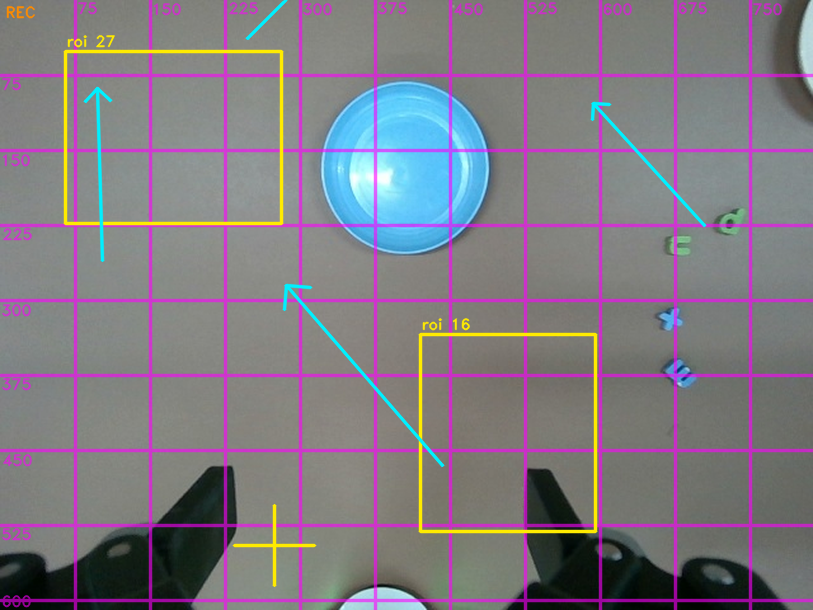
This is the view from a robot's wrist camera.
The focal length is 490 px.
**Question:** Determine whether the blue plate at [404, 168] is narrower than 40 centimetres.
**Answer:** Yes

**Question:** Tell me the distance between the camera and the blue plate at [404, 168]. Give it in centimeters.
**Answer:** 60.3 centimetres

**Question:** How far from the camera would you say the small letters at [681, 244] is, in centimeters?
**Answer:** 60.9 centimetres

